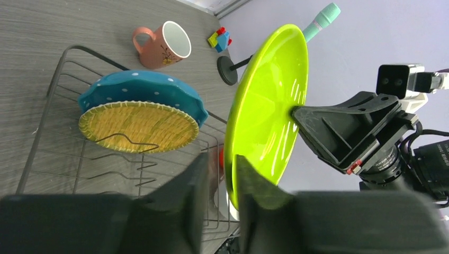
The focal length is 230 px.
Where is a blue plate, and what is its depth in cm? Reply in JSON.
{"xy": [126, 85], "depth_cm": 29.8}
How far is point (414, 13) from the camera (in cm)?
62.9
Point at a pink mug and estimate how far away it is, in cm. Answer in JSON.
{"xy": [165, 48], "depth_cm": 46.5}
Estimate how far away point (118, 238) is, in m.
0.030
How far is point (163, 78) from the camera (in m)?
0.306
